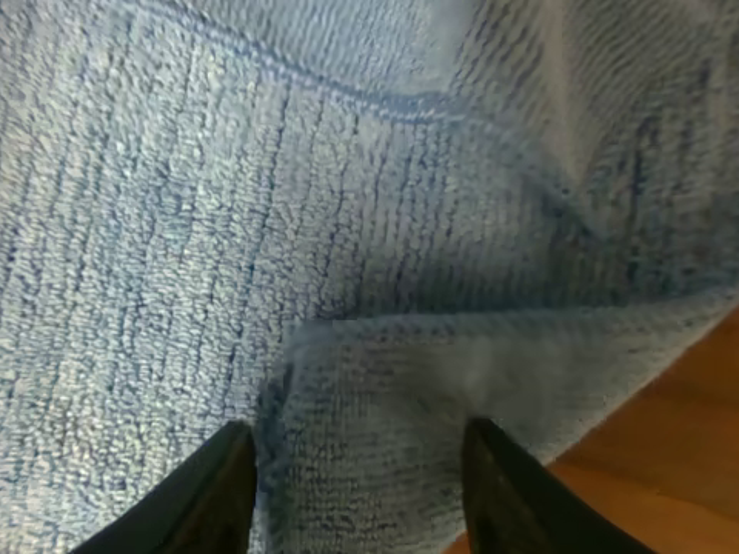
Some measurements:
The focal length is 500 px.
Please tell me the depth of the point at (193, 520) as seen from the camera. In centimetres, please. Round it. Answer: approx. 6 centimetres
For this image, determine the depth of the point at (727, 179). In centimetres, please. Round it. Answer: approx. 11 centimetres
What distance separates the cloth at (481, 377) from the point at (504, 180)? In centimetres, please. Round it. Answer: approx. 4 centimetres
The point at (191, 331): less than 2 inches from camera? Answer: no
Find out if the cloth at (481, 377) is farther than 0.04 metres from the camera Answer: yes
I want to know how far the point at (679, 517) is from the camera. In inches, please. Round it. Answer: approx. 4 inches
